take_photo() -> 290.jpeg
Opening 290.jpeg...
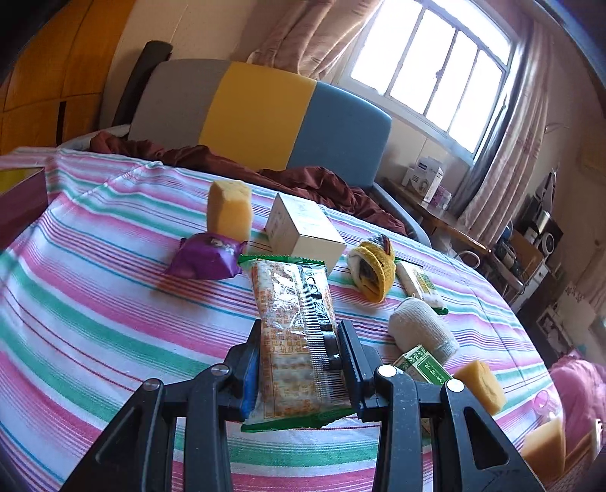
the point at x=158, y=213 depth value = 8.8 in
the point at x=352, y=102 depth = 30.9 in
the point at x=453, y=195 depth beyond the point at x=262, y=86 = 23.9 in
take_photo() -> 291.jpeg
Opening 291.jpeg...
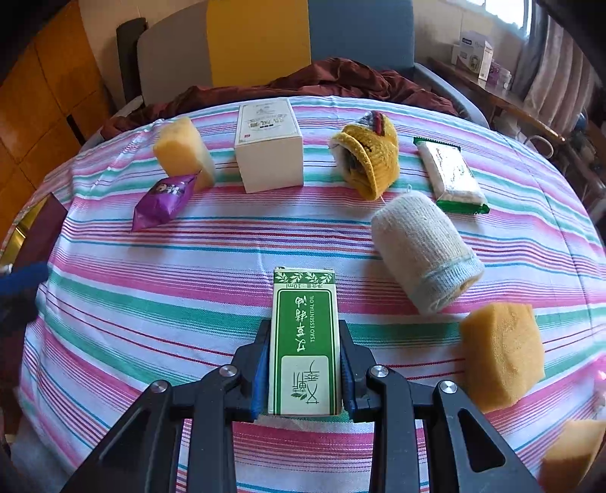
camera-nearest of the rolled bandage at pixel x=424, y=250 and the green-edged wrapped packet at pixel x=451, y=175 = the rolled bandage
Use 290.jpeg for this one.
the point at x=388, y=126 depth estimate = 33.4 in
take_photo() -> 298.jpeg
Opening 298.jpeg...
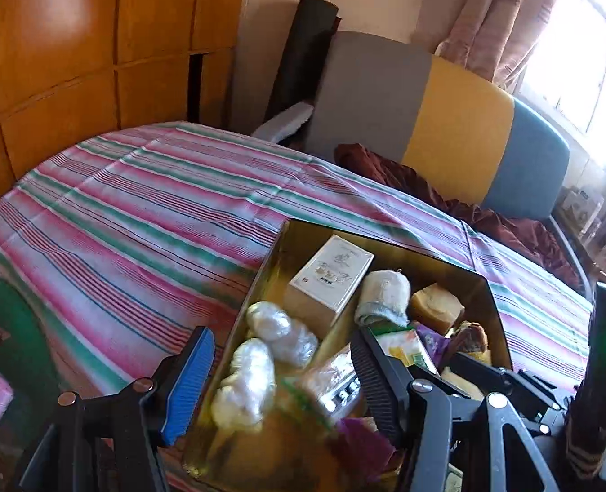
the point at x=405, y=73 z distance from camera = 32.0 in
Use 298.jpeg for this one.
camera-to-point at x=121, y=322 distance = 8.7 in
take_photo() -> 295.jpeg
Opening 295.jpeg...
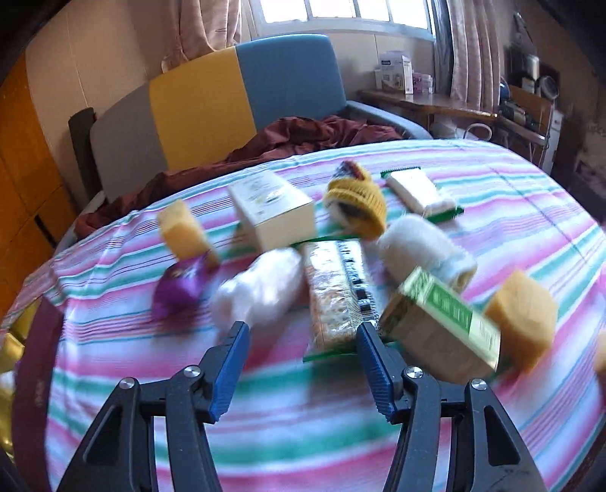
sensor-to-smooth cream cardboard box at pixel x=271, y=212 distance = 7.0 in
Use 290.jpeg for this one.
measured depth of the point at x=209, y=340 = 5.4 in
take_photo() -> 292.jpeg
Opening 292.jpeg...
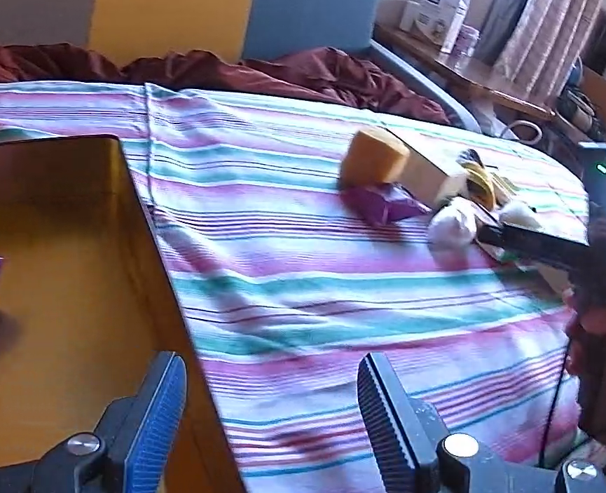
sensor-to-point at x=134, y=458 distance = 2.9 in
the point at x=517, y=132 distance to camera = 50.1 in
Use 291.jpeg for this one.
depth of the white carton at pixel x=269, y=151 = 6.2 in
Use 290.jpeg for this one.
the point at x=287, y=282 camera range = 5.0 in
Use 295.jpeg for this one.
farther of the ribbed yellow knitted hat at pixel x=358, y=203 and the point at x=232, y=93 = the point at x=232, y=93
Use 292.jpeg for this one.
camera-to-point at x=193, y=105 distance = 18.3 in
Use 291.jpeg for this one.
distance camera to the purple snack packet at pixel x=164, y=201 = 5.9 in
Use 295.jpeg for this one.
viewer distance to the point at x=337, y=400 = 4.6 in
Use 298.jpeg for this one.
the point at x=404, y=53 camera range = 30.9 in
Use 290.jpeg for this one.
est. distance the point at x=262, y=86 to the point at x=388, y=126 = 22.2 in
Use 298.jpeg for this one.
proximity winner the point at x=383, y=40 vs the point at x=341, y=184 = the point at x=341, y=184
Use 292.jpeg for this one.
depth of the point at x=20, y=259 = 9.4 in
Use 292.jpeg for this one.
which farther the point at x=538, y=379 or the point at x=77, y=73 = the point at x=77, y=73
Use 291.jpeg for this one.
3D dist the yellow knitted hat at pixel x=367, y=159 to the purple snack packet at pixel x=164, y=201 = 6.2 in
